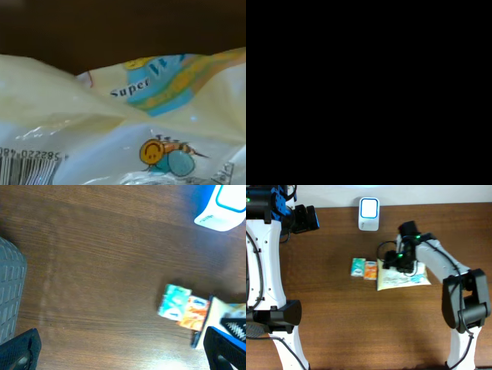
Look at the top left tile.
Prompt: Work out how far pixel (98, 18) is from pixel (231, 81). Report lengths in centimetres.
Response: 5 centimetres

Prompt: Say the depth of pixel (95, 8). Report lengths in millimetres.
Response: Maybe 112 millimetres.

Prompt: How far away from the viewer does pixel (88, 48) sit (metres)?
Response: About 0.12 metres from the camera.

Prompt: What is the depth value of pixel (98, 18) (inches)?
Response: Somewhere near 4 inches.

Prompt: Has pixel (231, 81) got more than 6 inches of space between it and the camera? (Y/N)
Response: N.

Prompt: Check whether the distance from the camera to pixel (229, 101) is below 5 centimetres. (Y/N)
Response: N.

